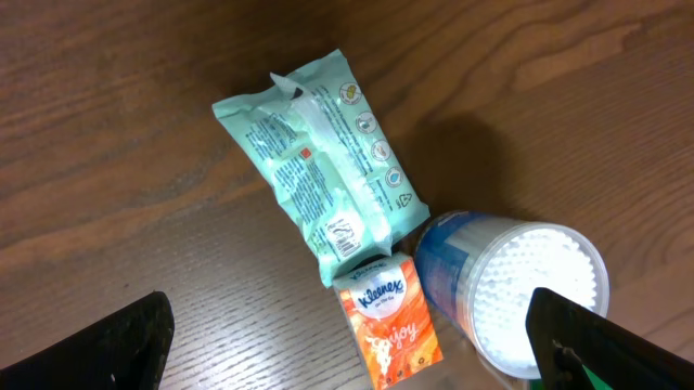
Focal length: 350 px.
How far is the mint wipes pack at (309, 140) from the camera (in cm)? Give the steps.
True size ~ 12.6 cm
Endpoints: (273, 75), (373, 255)
Apparent size = sqrt((373 - 273)**2 + (255 - 75)**2) = 206 px
Distance = focal length * true size / apparent size = 350 * 12.6 / 206 = 21.4 cm
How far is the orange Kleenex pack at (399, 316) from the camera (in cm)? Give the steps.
True size ~ 5.0 cm
Endpoints: (355, 334), (427, 306)
Apparent size = sqrt((427 - 355)**2 + (334 - 306)**2) = 77 px
Distance = focal length * true size / apparent size = 350 * 5.0 / 77 = 22.7 cm
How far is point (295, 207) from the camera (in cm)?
21.2
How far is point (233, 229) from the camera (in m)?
0.22
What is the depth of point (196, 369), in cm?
22.5
